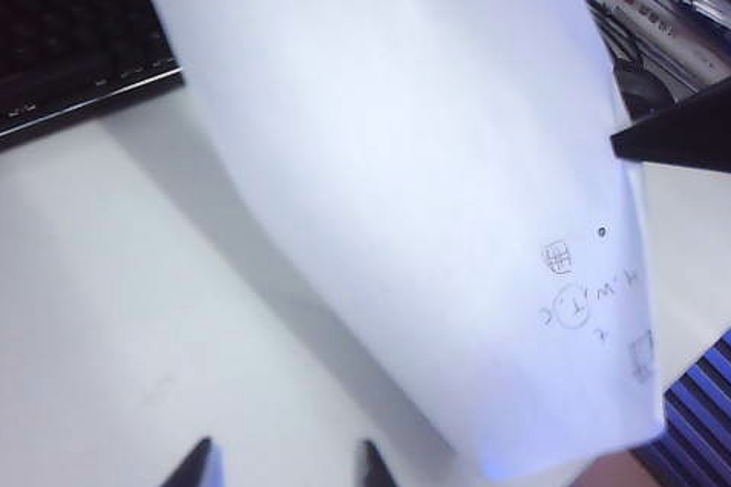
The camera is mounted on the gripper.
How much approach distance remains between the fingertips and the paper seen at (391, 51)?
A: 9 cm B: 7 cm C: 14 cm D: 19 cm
D
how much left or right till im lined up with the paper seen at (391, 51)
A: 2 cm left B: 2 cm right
B
